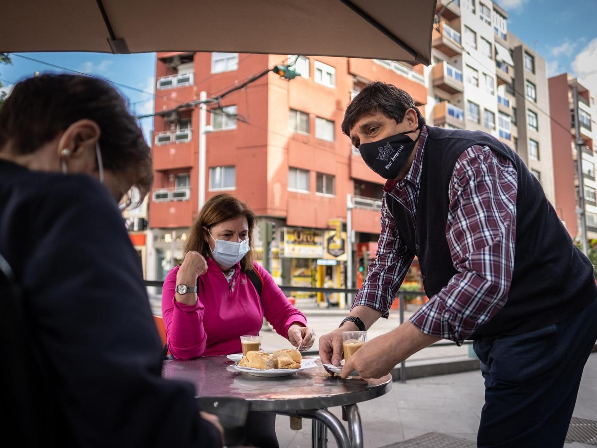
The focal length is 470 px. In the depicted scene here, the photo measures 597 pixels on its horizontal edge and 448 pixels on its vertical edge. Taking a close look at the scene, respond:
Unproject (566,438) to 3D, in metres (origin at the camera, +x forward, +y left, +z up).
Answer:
(3.50, -2.02, -1.61)

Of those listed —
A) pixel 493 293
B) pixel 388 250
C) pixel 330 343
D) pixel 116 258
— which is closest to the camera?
pixel 116 258

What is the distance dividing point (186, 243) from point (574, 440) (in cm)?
318

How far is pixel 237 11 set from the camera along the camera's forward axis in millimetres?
2348

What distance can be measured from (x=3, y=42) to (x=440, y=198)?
239cm

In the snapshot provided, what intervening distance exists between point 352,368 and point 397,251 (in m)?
0.78

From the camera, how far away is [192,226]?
2682 mm

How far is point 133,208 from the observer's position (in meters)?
1.03

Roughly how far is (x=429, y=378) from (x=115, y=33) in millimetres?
5079

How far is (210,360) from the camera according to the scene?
7.04 feet

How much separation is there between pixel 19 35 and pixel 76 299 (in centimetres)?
242

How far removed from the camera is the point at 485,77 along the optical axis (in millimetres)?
33302

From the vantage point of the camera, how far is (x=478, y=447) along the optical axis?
62.7 inches

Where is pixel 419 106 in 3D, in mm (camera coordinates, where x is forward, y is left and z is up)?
(25933, -6714, 6544)

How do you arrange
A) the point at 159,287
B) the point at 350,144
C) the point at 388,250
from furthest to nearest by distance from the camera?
1. the point at 350,144
2. the point at 159,287
3. the point at 388,250

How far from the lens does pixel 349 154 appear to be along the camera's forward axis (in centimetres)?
2514

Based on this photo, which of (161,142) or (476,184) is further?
(161,142)

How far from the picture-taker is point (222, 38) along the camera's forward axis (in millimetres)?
2550

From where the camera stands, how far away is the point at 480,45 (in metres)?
32.4

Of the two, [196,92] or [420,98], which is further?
[420,98]

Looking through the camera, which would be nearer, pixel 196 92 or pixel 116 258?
pixel 116 258

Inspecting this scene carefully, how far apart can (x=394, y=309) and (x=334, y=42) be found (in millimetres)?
20921

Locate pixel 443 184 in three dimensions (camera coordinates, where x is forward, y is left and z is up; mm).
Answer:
(1641, -511, 141)
